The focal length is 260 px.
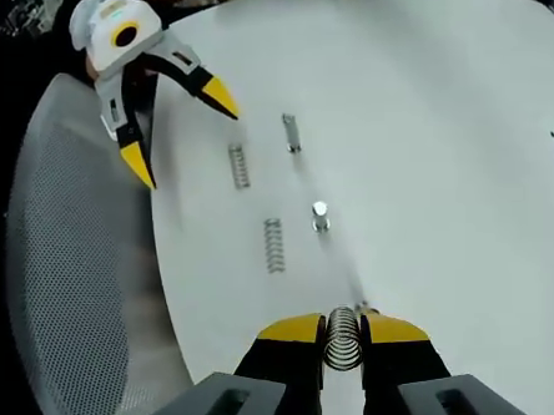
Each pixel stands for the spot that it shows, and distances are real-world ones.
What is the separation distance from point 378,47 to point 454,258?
1.035ft

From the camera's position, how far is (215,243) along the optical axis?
273 mm

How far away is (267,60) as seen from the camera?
0.346m

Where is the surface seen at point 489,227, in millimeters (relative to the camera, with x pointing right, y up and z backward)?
(230, -24, -222)

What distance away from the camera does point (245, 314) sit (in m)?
0.245

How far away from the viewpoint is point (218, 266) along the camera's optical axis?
26.4 centimetres

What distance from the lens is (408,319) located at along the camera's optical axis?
214 millimetres

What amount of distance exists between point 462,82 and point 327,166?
25.1 cm

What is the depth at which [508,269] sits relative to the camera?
20.3cm

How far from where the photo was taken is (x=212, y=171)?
0.300m

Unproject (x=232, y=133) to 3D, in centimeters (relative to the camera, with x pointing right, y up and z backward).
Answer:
(-5.6, 8.8, -31.1)

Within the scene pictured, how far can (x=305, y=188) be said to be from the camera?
0.895 feet

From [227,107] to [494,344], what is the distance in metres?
0.372

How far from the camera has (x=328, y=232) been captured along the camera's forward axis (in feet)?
0.836

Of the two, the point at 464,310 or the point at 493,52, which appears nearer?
the point at 464,310

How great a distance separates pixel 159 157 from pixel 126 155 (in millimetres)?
109

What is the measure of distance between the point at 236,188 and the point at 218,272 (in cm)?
9.0

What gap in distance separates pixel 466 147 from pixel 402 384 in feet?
0.997

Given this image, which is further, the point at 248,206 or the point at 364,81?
the point at 364,81

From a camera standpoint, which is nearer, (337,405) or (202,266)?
(337,405)

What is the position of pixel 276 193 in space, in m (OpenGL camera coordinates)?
(-0.001, 0.014, -0.277)
